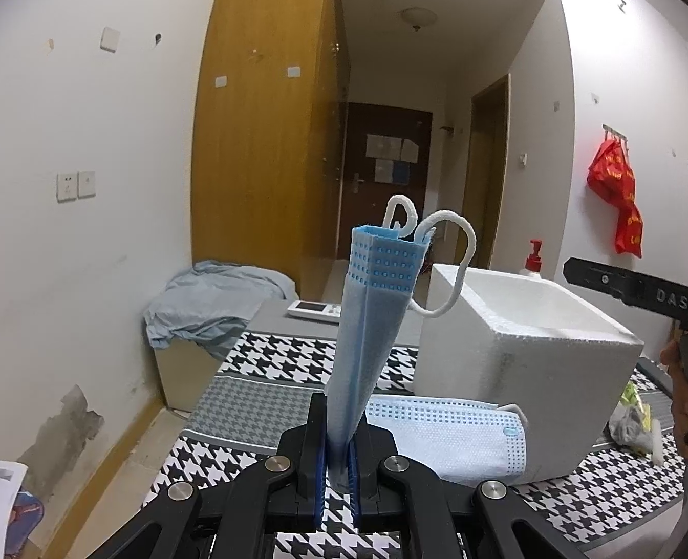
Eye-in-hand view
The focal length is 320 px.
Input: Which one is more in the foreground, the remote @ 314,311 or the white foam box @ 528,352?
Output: white foam box
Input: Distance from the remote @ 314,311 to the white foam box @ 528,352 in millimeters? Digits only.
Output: 416
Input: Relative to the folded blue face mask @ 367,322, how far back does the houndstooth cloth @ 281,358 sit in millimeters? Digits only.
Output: 354
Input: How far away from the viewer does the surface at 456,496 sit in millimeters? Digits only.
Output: 63
